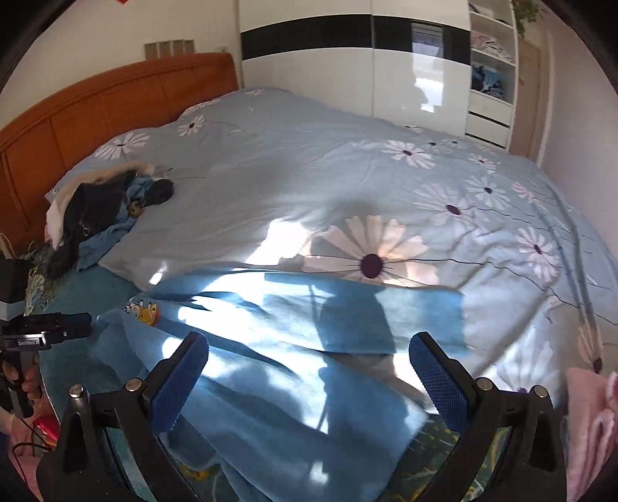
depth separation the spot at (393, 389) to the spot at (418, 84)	89 centimetres.
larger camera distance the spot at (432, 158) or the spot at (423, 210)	The spot at (432, 158).
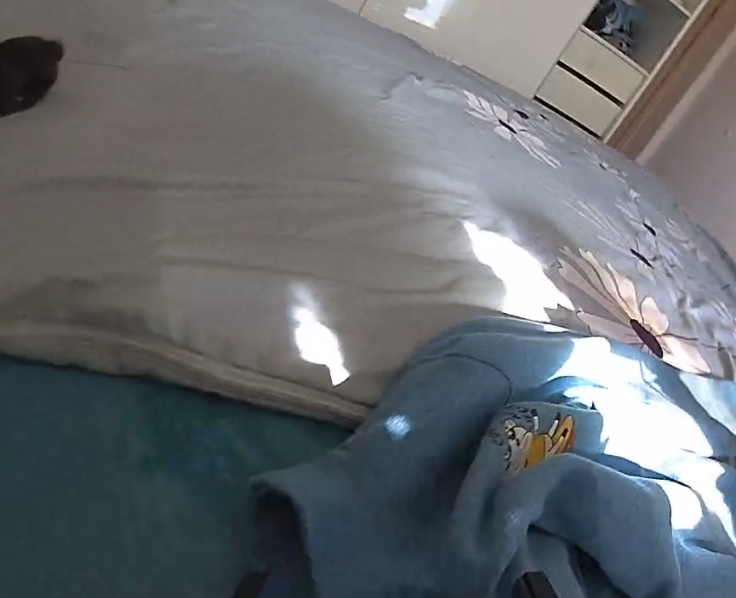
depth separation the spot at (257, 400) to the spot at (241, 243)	6 centimetres.
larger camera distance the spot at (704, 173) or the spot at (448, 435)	The spot at (704, 173).
